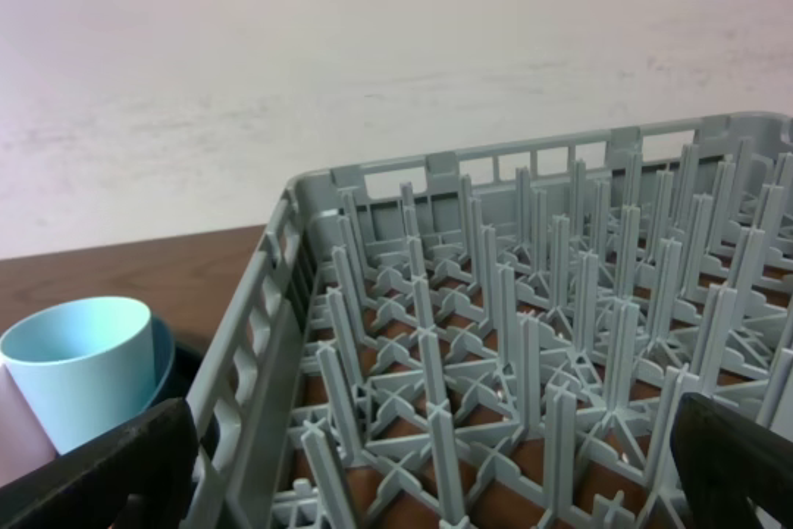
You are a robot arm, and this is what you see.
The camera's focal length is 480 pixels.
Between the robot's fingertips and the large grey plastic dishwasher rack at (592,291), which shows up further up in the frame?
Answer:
The large grey plastic dishwasher rack at (592,291).
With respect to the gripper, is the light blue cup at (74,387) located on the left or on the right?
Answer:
left
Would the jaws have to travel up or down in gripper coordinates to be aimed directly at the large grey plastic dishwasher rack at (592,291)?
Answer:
down
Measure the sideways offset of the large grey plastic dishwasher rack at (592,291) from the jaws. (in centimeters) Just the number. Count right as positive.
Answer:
10.7
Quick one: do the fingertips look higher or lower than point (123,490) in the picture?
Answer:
Higher.
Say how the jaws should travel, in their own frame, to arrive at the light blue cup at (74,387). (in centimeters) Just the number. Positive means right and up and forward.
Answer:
[-19.8, -10.0, 13.5]
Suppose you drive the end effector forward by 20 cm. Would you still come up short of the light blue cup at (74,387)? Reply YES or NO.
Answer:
NO.
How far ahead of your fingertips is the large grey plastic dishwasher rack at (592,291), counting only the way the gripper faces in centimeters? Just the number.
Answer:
21.2
